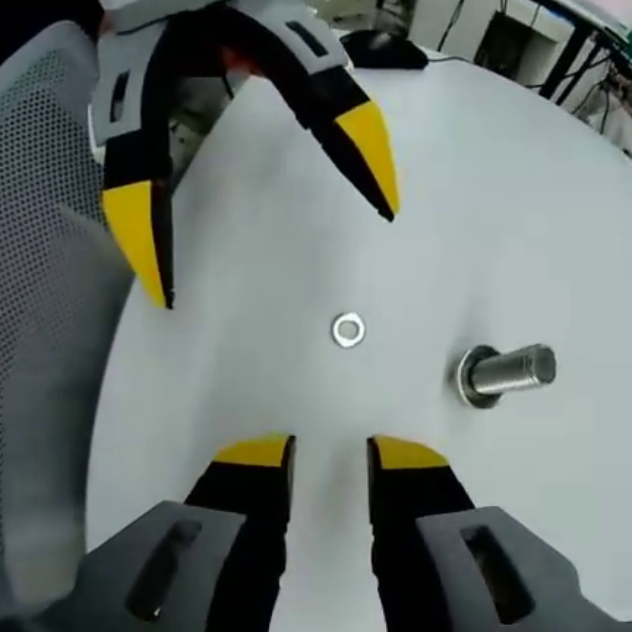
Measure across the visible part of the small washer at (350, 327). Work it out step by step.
Actual span ≈ 2.0 cm
Edges: (336, 342), (361, 317)
Apparent span = √((361 − 336)² + (342 − 317)²) = 35 px
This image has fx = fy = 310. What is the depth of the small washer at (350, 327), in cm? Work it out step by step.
Depth = focal length × actual span / apparent span = 310 × 2.0 / 35 = 17.7 cm
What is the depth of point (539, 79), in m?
1.164
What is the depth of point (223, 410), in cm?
15.9
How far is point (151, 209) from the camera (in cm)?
10.0
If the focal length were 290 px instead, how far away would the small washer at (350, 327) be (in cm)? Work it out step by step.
Depth = focal length × actual span / apparent span = 290 × 2.0 / 35 = 16.6 cm
